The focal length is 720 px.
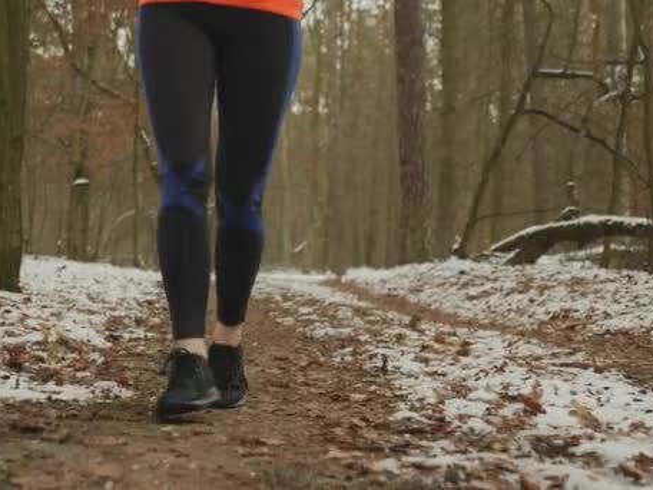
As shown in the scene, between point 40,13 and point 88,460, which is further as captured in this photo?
point 40,13

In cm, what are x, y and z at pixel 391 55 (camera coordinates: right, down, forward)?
(273, -797, 3046)

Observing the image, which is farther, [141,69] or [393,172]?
[393,172]

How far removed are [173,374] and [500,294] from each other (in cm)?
629

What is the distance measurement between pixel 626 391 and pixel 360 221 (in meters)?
34.7

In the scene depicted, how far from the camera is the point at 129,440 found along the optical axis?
204 cm

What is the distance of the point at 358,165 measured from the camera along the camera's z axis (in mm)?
34146

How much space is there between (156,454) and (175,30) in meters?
1.38

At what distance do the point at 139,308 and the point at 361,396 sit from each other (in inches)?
181

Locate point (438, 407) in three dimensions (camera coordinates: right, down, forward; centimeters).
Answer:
(41, 59, 264)

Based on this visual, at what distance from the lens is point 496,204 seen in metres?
17.4

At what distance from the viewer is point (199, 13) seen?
8.10 feet

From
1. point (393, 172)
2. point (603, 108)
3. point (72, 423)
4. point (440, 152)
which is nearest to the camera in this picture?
point (72, 423)

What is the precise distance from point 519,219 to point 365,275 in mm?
15690

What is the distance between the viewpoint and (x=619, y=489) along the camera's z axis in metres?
1.71

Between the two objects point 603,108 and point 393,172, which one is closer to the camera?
point 603,108

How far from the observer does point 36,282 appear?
7892 mm

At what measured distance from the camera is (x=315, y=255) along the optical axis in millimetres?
46808

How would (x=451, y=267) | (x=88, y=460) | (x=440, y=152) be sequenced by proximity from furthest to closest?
(x=440, y=152)
(x=451, y=267)
(x=88, y=460)

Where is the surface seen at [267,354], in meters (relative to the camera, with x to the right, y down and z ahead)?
(-0.35, 0.64, 4.25)

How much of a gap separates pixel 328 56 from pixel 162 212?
2970 cm

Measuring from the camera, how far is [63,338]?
4.04 meters

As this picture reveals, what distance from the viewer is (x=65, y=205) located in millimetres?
33327
